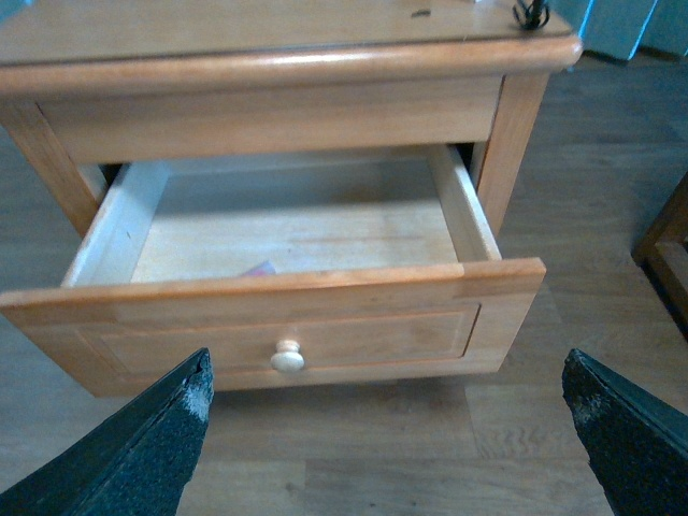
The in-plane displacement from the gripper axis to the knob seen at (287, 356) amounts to 5.1 cm left and 15.1 cm down.
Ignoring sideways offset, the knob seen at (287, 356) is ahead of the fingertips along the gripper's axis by 16.6 cm.
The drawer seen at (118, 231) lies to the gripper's left.
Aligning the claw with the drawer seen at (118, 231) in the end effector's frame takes 22.3 cm left and 10.7 cm down.
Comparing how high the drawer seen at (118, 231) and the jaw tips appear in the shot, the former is higher.
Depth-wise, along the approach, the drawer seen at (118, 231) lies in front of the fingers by 28.8 cm.
